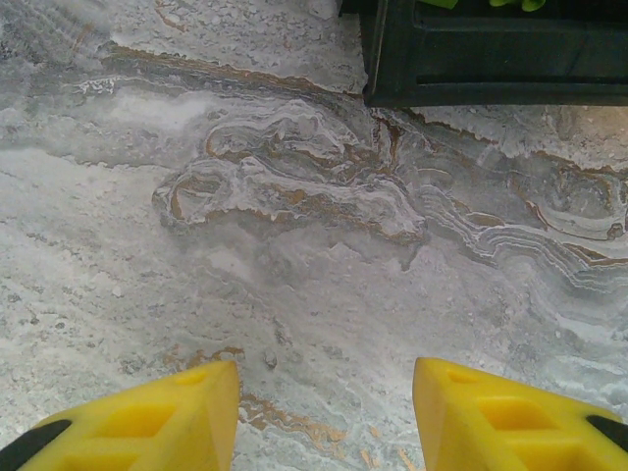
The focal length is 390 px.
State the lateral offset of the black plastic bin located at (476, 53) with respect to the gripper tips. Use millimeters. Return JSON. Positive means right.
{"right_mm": 50}
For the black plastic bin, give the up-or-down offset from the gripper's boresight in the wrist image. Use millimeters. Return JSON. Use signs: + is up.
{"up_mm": 72}
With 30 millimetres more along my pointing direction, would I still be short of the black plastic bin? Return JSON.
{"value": true}
